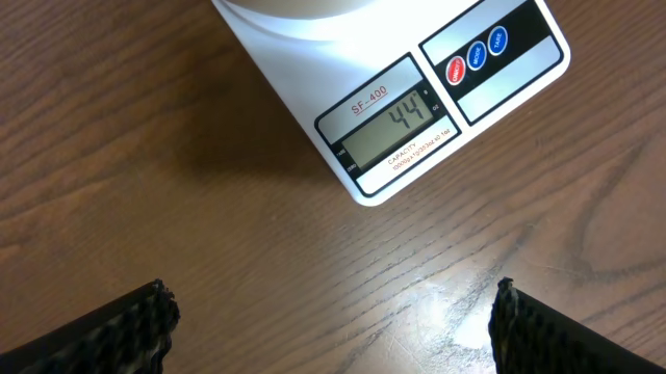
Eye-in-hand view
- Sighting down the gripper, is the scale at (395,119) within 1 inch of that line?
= no
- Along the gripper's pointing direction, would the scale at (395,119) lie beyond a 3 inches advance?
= yes
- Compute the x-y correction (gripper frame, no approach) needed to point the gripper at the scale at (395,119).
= 1.4 inches to the right / 0.9 inches up
